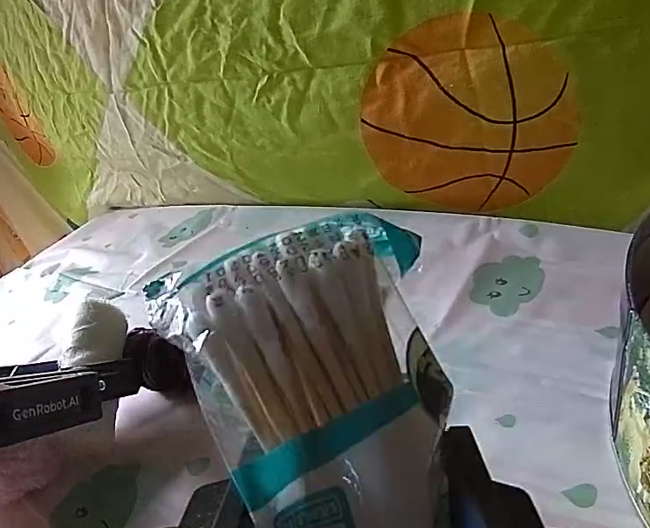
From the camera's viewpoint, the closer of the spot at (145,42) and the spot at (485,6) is the spot at (485,6).
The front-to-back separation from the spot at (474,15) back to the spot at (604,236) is 0.045 m.
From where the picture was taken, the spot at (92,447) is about 0.238 m away.
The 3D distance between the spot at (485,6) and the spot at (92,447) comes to 0.319 m.
